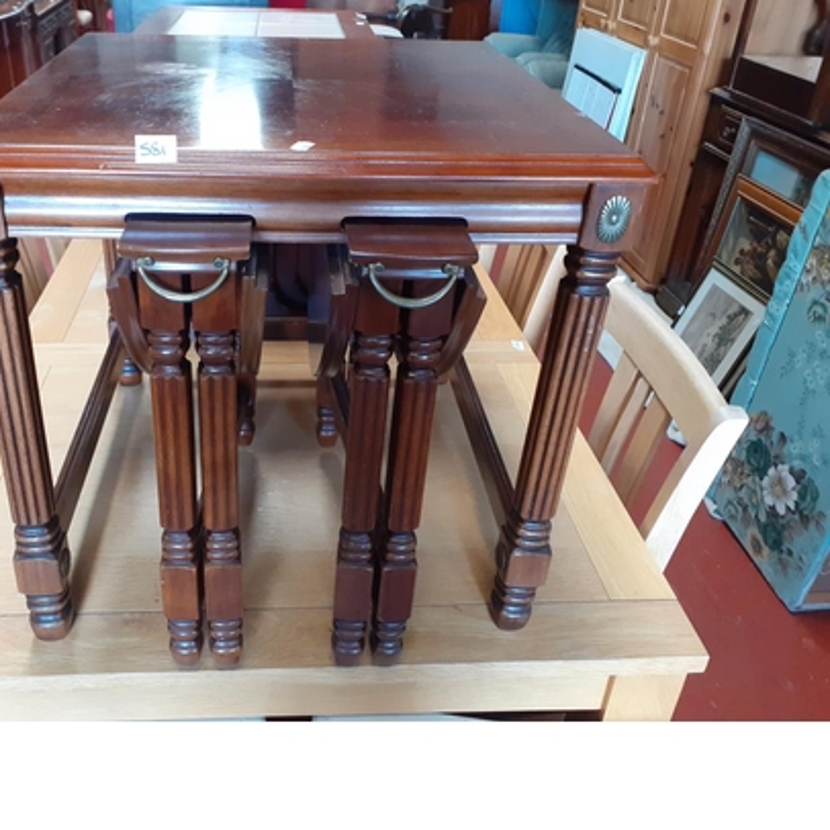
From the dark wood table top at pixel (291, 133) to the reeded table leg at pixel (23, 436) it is thirty-seven centimetres.
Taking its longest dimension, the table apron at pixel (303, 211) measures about forty-nine centimetres.
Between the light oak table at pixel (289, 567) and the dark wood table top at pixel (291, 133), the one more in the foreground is the dark wood table top.
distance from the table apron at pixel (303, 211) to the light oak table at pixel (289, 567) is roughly forty-three centimetres
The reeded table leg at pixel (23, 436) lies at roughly one hundred five centimetres from the camera.
